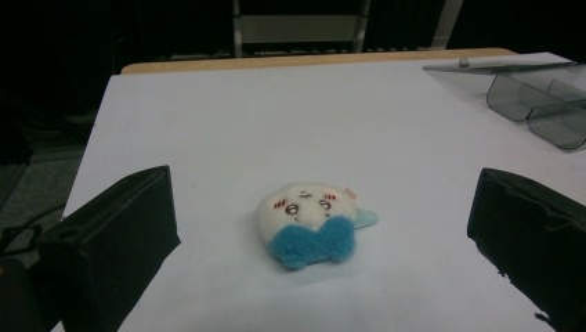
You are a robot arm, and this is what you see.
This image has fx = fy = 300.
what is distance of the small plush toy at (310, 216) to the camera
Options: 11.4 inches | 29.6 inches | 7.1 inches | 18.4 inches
7.1 inches
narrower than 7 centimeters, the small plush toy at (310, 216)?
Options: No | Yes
Yes
